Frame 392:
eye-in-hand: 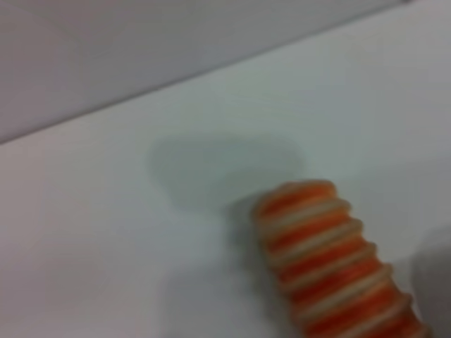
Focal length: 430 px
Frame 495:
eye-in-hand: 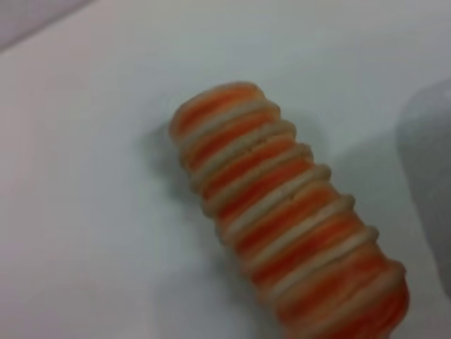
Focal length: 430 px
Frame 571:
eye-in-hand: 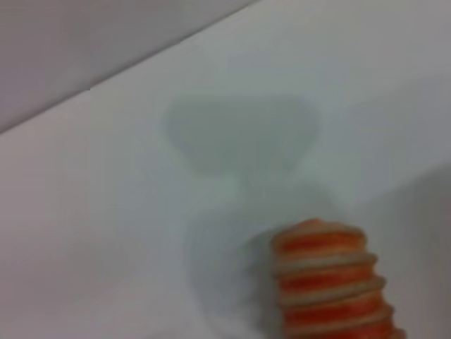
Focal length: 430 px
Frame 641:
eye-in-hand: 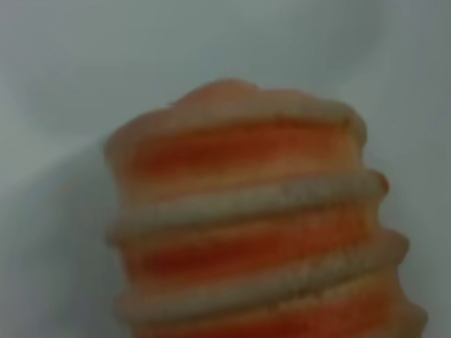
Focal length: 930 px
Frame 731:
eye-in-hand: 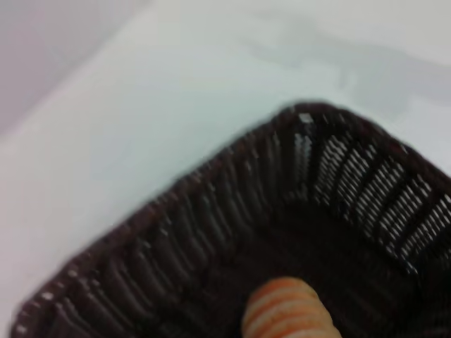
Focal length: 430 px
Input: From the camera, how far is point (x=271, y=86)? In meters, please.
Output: 0.481 meters.
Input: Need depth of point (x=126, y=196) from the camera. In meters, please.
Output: 0.409 meters.
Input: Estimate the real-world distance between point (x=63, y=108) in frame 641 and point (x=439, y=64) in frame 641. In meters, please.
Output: 0.094 meters.
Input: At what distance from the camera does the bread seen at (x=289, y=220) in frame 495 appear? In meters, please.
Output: 0.188 meters.
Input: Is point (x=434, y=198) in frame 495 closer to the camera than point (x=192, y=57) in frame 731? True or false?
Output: True.
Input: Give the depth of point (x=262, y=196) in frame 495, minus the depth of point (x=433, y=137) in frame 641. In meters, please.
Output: -0.037 meters.
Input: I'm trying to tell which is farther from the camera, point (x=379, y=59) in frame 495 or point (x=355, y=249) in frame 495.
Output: Point (x=379, y=59) in frame 495.
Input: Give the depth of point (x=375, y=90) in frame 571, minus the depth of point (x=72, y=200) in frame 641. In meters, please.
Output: 0.062 meters.
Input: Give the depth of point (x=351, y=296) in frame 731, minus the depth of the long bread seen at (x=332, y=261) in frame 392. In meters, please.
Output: 0.110 meters.
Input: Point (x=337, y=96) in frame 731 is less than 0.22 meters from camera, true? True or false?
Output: False.
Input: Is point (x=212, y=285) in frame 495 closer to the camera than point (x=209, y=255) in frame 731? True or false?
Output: True.
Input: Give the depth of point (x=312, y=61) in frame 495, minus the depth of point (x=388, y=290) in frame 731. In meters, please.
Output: -0.098 meters.
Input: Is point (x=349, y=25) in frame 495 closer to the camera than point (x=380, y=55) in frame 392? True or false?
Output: True.
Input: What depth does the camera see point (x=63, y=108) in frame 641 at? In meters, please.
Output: 0.235 meters.
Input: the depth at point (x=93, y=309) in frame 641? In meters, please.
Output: 0.226 meters.
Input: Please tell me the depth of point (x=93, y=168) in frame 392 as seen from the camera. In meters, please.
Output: 0.308 meters.
